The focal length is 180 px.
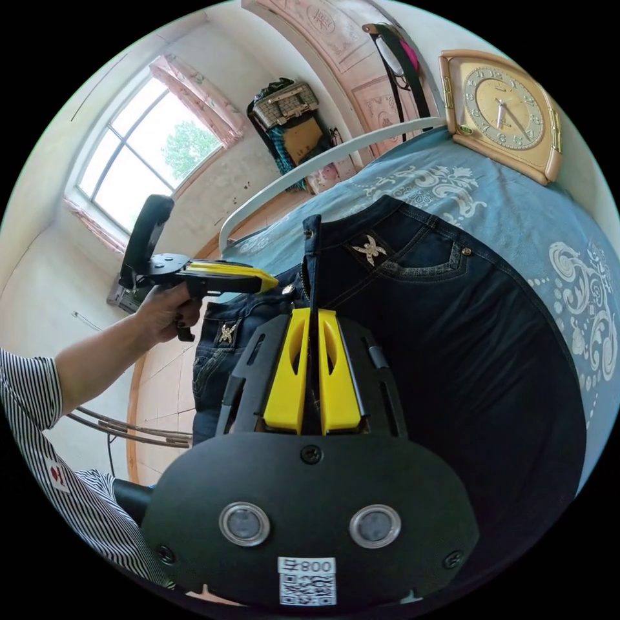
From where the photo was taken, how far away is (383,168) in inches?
15.77

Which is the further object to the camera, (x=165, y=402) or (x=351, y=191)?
(x=165, y=402)

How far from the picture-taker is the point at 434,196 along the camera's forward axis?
0.285 m

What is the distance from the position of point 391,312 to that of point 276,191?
0.470m

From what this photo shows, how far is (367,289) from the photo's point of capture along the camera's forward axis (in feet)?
0.810

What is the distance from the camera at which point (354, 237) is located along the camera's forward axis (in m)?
0.291

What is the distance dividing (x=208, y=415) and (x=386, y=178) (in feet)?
2.237

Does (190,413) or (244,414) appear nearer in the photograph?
(244,414)

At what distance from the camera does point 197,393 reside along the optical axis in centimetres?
29.3

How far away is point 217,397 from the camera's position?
10.95 inches

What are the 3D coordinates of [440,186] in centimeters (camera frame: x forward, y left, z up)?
(28.7, -29.5, 29.6)

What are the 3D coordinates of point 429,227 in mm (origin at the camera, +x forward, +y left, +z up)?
(238, -193, 145)

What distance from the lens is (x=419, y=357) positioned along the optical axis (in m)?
0.183

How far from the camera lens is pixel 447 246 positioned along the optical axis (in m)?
0.214

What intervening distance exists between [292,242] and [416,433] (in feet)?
1.426

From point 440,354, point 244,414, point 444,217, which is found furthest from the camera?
point 444,217

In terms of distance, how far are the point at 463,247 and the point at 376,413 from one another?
27.6cm

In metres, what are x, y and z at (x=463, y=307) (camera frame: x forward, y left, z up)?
(0.173, -0.183, 0.009)

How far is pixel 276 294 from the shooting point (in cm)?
32.4

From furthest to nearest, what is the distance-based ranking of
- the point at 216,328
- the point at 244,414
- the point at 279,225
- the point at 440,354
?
the point at 279,225
the point at 216,328
the point at 440,354
the point at 244,414

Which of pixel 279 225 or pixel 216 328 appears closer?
pixel 216 328

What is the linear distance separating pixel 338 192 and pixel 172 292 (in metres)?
0.483

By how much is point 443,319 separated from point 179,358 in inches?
94.93
